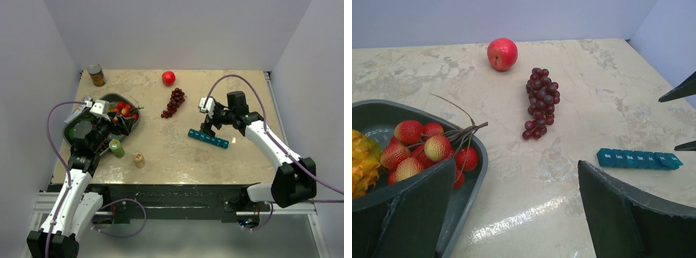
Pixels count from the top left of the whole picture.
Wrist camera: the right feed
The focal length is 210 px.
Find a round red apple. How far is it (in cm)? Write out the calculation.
Pixel: (501, 53)
Edge pixels: (502, 38), (502, 71)
Size in pixels = 71 − 38 = 33 px
True size ≈ 7.9 cm
Depth = focal length × true size ÷ size in pixels = 210 × 7.9 ÷ 33 = 50.3 cm
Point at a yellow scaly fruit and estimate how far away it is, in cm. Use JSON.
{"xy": [363, 161], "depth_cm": 27.2}
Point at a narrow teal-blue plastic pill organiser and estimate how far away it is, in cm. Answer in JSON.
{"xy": [639, 159], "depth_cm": 46.8}
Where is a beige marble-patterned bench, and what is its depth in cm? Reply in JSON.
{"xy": [594, 70], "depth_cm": 67.2}
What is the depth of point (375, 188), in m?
0.321
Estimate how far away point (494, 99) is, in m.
0.500
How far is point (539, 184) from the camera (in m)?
0.402
